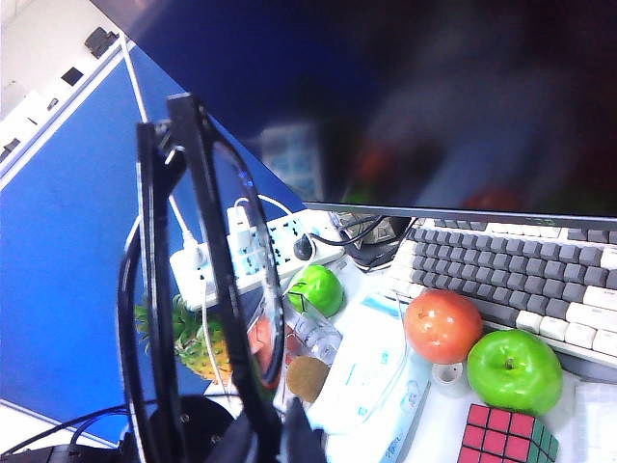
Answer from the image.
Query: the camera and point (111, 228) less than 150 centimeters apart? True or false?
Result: true
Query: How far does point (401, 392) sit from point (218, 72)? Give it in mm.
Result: about 370 millimeters
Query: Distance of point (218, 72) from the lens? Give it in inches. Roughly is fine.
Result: about 15 inches
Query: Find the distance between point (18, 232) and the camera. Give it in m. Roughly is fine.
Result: about 0.59 meters
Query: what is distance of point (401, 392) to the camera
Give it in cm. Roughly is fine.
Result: about 48 centimeters
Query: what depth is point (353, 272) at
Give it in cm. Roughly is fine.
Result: about 71 centimeters
